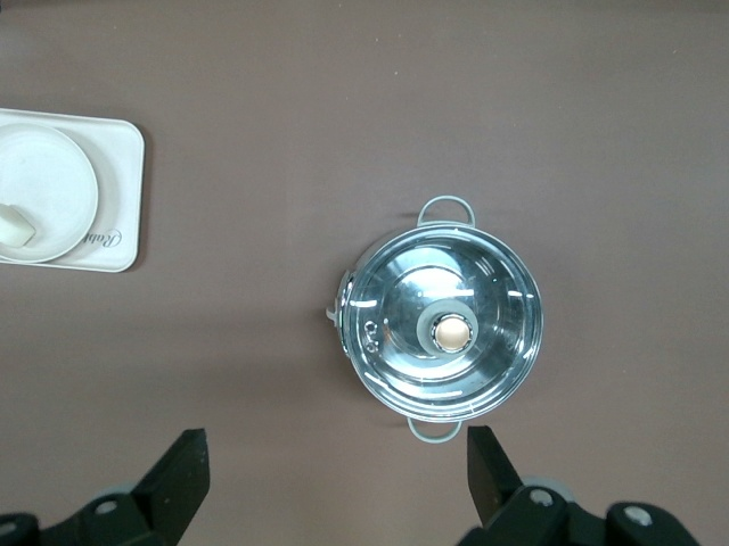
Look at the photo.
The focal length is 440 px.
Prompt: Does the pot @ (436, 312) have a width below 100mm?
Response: no

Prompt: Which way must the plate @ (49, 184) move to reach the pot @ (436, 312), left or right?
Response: right

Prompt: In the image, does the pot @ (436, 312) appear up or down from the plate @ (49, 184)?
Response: down

